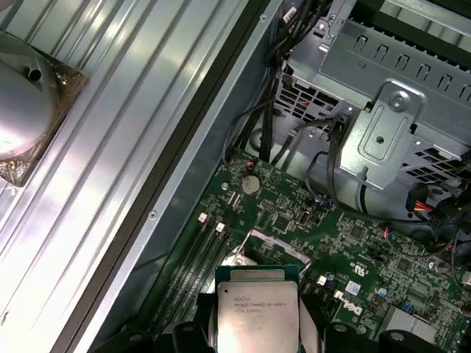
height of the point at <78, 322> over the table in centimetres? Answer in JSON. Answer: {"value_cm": 17.9}
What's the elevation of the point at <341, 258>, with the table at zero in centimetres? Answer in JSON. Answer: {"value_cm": 2.7}
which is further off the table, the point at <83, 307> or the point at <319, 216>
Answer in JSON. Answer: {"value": "point at <83, 307>"}
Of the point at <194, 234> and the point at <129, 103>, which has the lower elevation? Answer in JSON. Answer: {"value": "point at <129, 103>"}
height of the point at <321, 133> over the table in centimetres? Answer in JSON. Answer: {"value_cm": 1.6}
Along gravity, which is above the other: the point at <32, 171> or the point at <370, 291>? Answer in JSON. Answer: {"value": "point at <370, 291>"}
